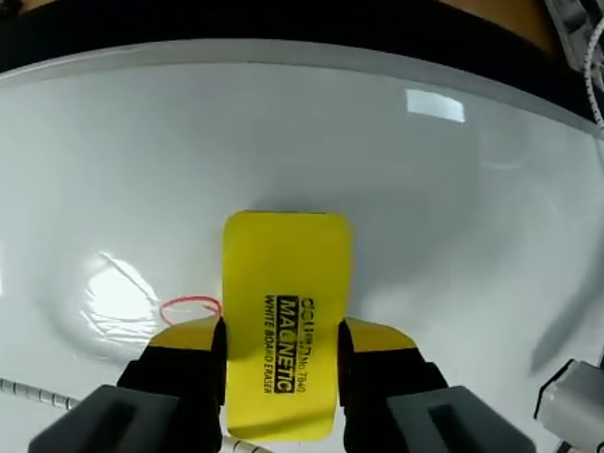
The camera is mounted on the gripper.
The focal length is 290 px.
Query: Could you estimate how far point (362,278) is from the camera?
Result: Point (362,278) sits about 156 mm away.
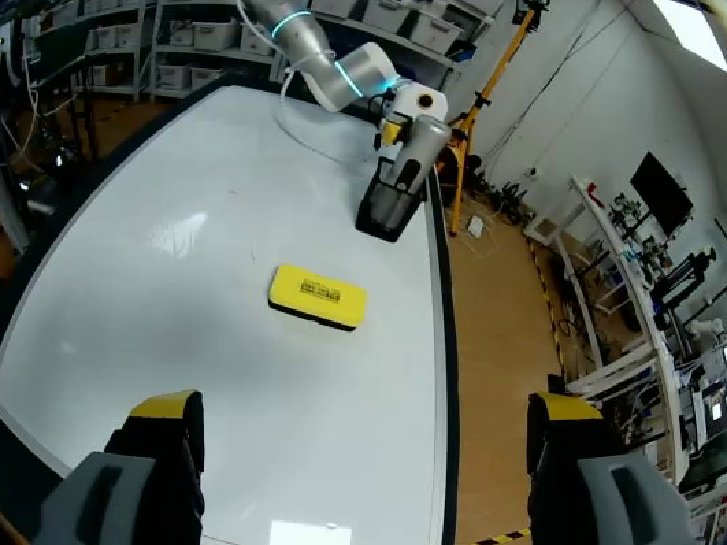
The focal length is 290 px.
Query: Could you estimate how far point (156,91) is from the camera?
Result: Point (156,91) sits about 1630 mm away.
